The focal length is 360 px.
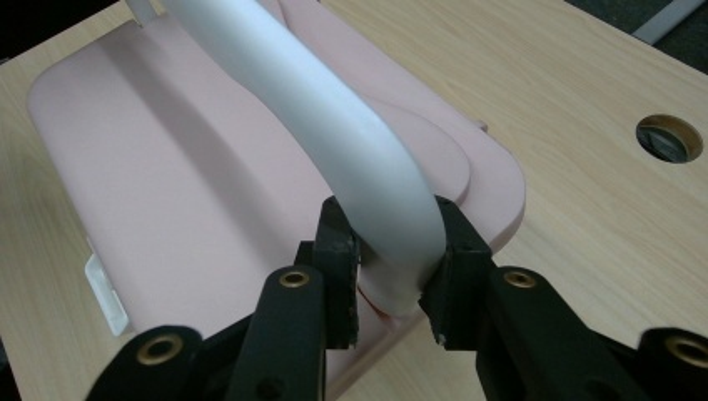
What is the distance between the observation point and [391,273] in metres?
0.09

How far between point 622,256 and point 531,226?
0.212ft

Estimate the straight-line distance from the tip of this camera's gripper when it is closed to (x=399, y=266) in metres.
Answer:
0.03

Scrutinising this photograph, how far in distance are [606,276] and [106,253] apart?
0.999 feet

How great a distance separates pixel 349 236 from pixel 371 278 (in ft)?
0.05

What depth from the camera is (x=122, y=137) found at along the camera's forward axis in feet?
0.54

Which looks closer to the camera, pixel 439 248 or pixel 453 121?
pixel 439 248

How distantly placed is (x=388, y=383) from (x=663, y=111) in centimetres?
32.6

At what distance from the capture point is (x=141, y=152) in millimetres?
161

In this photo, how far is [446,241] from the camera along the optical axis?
80 mm

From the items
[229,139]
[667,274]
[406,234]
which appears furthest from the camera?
[667,274]

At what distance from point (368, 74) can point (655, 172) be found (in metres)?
0.27

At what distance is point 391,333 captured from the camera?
0.345ft

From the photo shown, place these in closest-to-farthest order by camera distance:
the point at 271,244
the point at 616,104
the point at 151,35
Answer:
1. the point at 271,244
2. the point at 151,35
3. the point at 616,104

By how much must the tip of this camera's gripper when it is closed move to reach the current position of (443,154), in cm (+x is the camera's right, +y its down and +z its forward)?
(2.7, -2.5, 3.4)

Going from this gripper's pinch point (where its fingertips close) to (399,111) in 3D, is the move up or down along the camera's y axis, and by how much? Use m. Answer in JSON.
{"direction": "up", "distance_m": 0.046}

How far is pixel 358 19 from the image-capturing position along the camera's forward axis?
397 mm

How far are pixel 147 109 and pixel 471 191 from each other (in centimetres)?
15.1

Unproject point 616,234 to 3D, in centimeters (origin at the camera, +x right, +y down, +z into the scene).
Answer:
(19.9, 2.6, 27.2)

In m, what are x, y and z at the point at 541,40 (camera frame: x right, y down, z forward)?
(0.189, -0.159, 0.361)

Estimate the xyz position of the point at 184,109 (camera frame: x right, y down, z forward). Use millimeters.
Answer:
(-79, -42, 168)

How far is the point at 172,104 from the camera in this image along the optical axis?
170 millimetres

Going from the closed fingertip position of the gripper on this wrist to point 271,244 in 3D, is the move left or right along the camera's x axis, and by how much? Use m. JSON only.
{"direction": "left", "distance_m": 0.037}

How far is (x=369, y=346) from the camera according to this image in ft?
0.34

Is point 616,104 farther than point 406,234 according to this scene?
Yes

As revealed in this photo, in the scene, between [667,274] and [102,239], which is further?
[667,274]

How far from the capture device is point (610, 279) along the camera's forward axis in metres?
0.26
